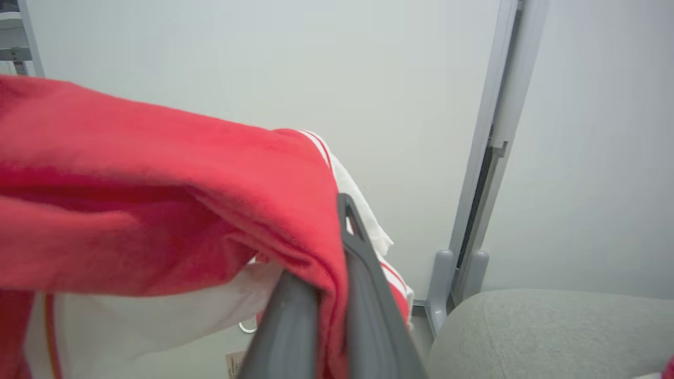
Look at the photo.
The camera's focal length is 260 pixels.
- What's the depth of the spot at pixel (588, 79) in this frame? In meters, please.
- approximately 0.441 m
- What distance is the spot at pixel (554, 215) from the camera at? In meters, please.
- approximately 0.545 m
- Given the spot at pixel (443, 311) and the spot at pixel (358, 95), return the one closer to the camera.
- the spot at pixel (358, 95)
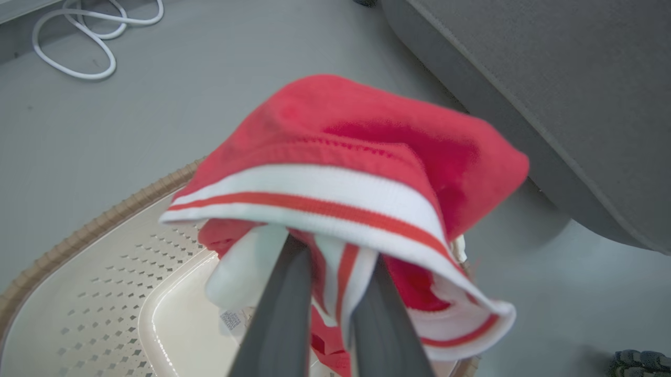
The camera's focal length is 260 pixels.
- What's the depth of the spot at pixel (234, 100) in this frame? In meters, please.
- approximately 0.378 m
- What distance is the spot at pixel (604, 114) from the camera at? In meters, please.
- approximately 0.240 m
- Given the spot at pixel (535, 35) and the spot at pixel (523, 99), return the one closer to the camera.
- the spot at pixel (535, 35)
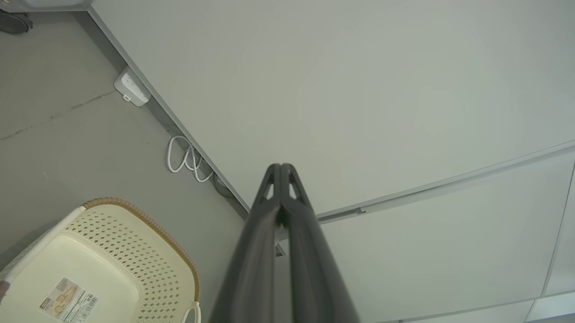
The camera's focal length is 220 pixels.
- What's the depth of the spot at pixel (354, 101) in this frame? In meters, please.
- approximately 0.628 m
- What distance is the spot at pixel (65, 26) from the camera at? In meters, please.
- approximately 0.518 m
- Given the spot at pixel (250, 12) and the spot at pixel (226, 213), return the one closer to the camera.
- the spot at pixel (250, 12)
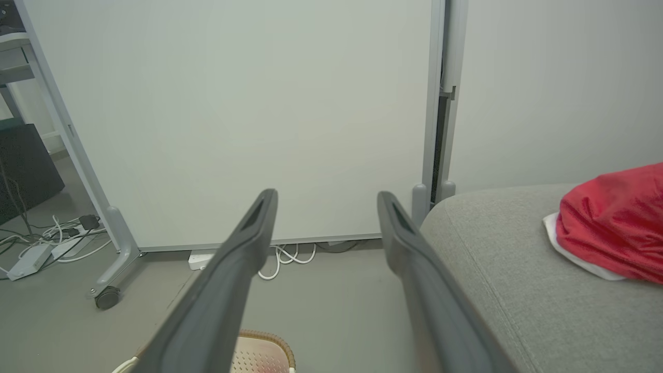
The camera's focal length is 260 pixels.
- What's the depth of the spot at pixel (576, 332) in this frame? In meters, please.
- approximately 0.203 m
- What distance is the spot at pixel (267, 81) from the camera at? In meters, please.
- approximately 0.611 m
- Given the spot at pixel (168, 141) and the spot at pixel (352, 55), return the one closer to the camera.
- the spot at pixel (352, 55)
